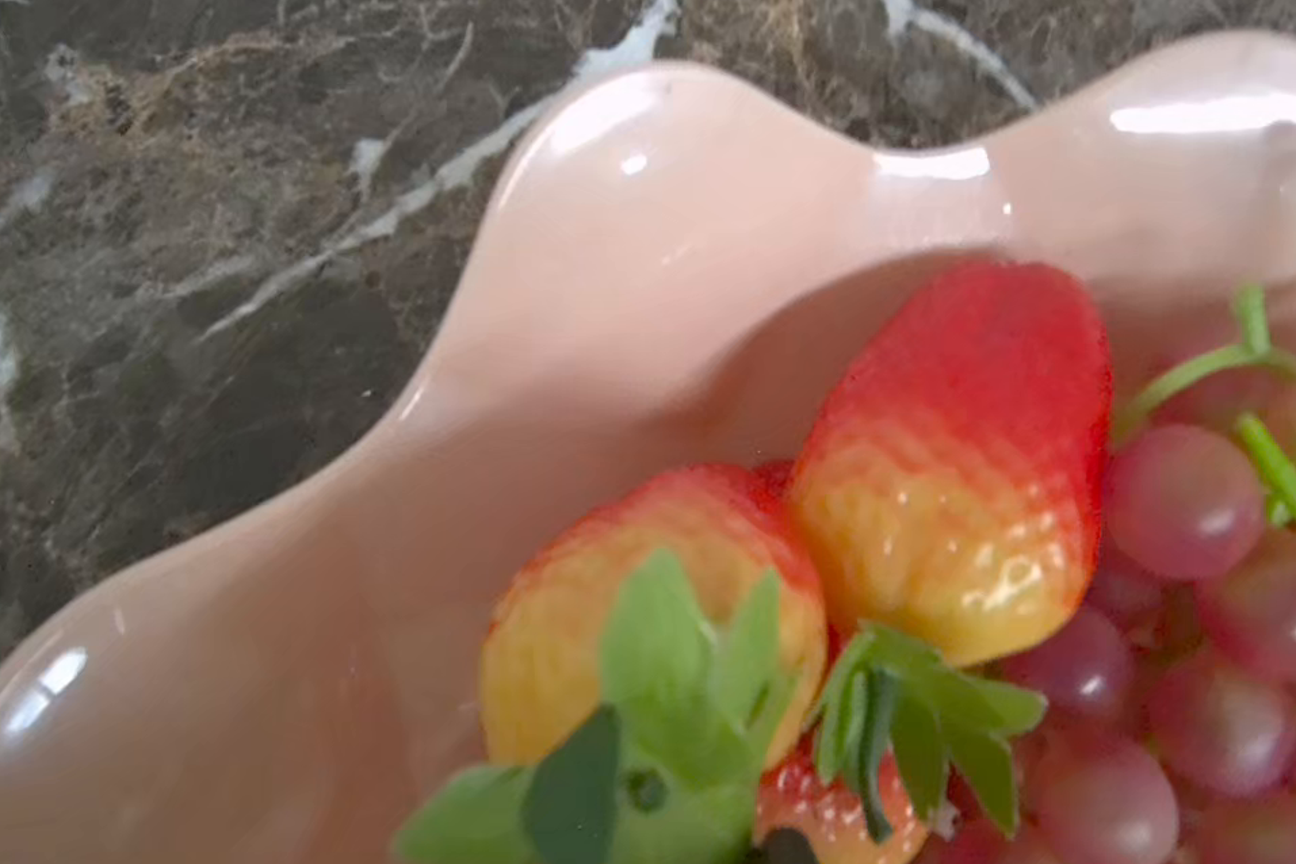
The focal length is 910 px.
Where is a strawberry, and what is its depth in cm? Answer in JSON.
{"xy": [944, 490], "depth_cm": 10.7}
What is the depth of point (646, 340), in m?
0.130
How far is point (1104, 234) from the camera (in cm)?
13.6
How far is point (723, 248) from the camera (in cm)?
13.0
